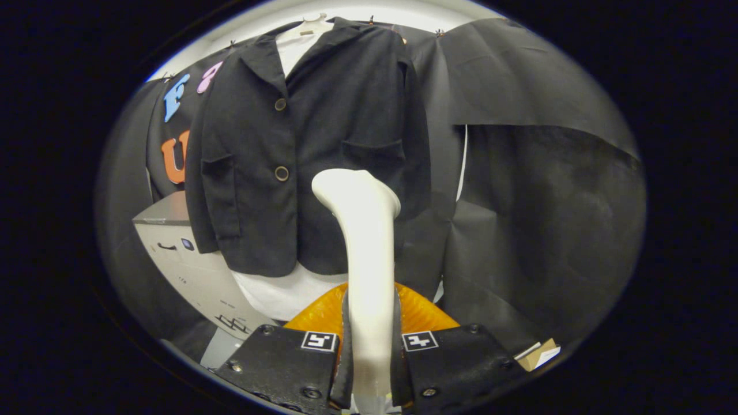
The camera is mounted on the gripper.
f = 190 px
What is the distance between the camera and the black buttoned jacket at (x=311, y=155)? I need it in centimeters. No need to be exact. Use a full sentence.
The black buttoned jacket at (x=311, y=155) is at a depth of 25 cm.

What distance separates the spot at pixel (x=273, y=217) from the camera? I need it in centimeters. No need to be exact. Use a full sentence.
By my estimate, the spot at pixel (x=273, y=217) is 25 cm from the camera.

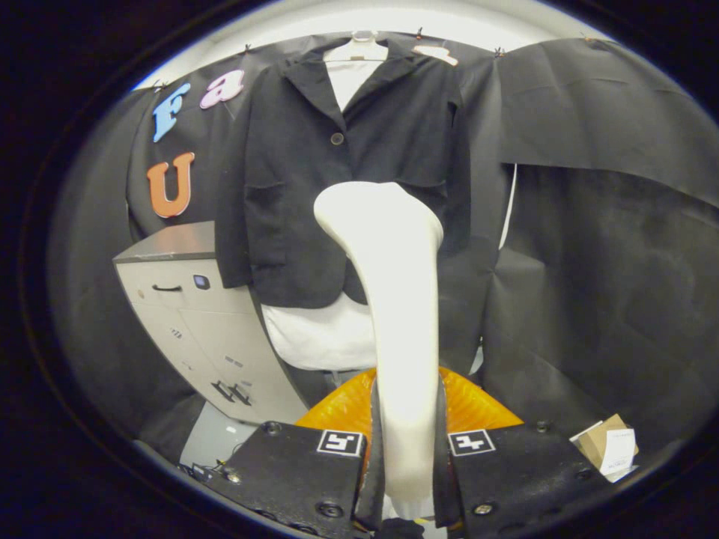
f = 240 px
What is the distance between the camera and the spot at pixel (x=341, y=165)? I need it in centimeters. No need to be exact. Use a full sentence.
The spot at pixel (x=341, y=165) is at a depth of 35 cm.

What distance separates the jacket at (x=345, y=172) from the camera? I need it in centimeters. No need to be exact. Use a full sentence.
By my estimate, the jacket at (x=345, y=172) is 36 cm from the camera.

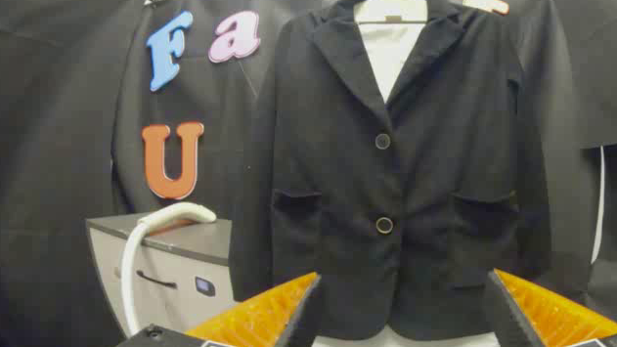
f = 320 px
What is the distance between the camera and the black jacket at (x=392, y=170)? I need it in centimeters. No need to be exact. Use a full sentence.
The black jacket at (x=392, y=170) is at a depth of 40 cm.

What distance separates the grey cabinet at (x=170, y=267) from the camera? I need it in centimeters. No need to be exact. Use a full sentence.
By my estimate, the grey cabinet at (x=170, y=267) is 53 cm from the camera.

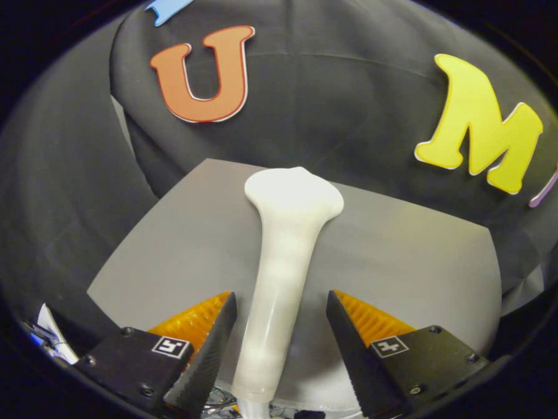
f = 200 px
What is the distance between the camera and the spot at pixel (x=329, y=332)? I need it in centimeters. No need to be exact. Use a full sentence.
The spot at pixel (x=329, y=332) is at a depth of 11 cm.

What distance separates the spot at pixel (x=327, y=70) from the camera? I need it in centimeters. No need to be exact. Use a full sentence.
By my estimate, the spot at pixel (x=327, y=70) is 25 cm from the camera.

